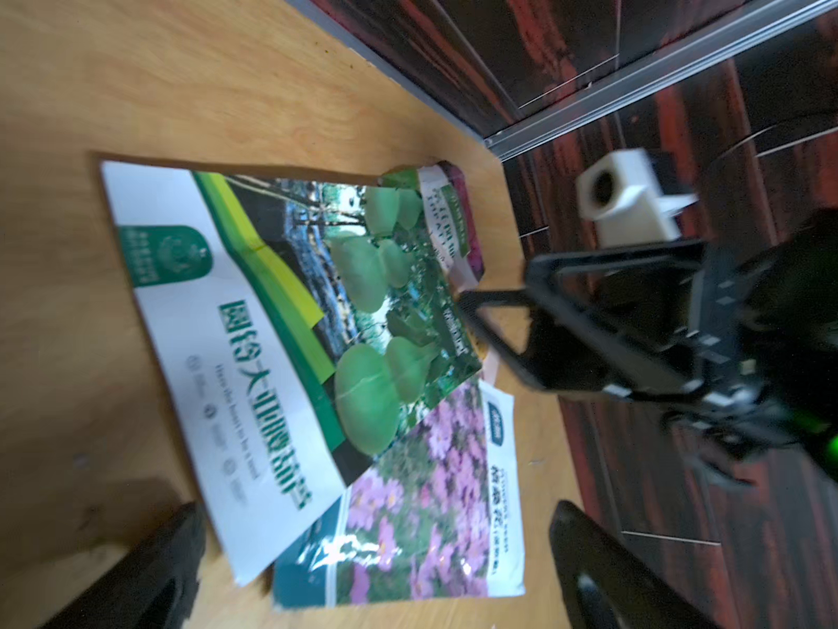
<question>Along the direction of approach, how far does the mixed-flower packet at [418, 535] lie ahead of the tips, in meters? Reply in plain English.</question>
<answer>About 0.035 m along the axis.</answer>
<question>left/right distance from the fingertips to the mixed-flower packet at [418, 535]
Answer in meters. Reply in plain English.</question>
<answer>Estimate: 0.021 m to the right.</answer>
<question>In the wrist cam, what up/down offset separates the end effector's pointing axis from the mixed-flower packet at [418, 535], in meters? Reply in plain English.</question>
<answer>Go 0.061 m down.</answer>
